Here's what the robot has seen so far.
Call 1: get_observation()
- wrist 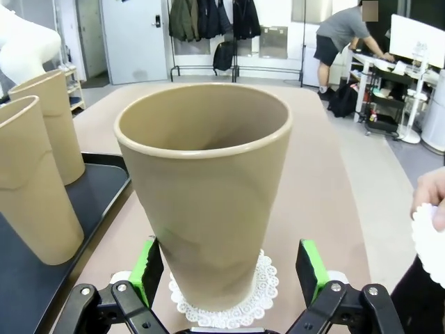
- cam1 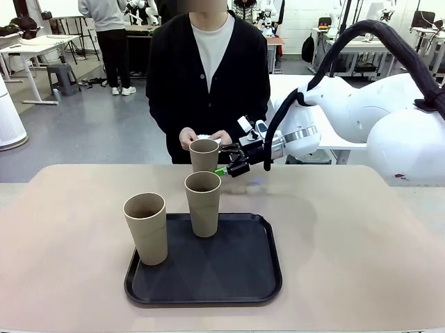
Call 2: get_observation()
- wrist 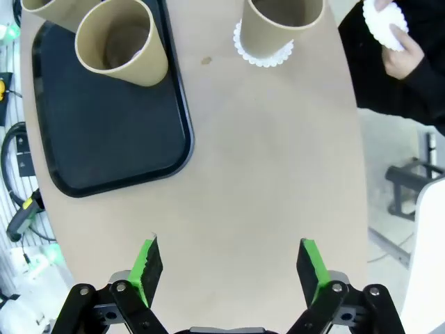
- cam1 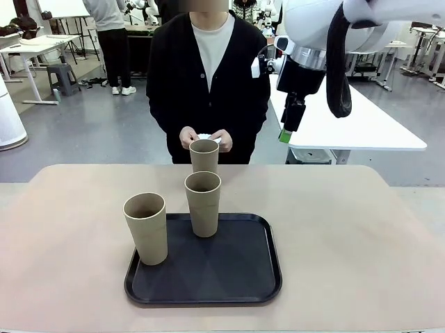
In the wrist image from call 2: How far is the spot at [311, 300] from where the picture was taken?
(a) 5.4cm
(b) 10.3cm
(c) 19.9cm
b
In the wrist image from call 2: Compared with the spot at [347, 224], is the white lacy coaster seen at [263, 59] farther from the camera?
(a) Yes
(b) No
b
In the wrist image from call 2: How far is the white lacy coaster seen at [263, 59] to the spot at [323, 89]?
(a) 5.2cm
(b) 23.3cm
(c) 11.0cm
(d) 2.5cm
c
